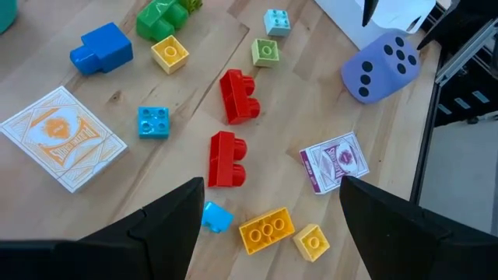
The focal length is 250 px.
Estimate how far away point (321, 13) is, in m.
0.441
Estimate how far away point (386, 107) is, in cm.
44.2
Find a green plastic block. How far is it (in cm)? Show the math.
Location: (265, 50)
Opposite edges: (252, 52), (278, 52)
Apparent size = 278 − 252 = 26 px
True size ≈ 3.7 cm
Distance = focal length × true size / apparent size = 250 × 3.7 / 26 = 35.6 cm
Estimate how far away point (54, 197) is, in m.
0.246
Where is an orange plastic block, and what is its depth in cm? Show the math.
Location: (268, 228)
Opposite edges: (242, 240), (290, 218)
Apparent size = √((290 − 242)² + (240 − 218)²) = 53 px
True size ≈ 6.4 cm
Distance = focal length × true size / apparent size = 250 × 6.4 / 53 = 30.2 cm
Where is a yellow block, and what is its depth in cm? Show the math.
Location: (312, 243)
Opposite edges: (303, 229), (319, 255)
Apparent size = √((319 − 303)² + (255 − 229)²) = 31 px
True size ≈ 3.6 cm
Distance = focal length × true size / apparent size = 250 × 3.6 / 31 = 29.0 cm
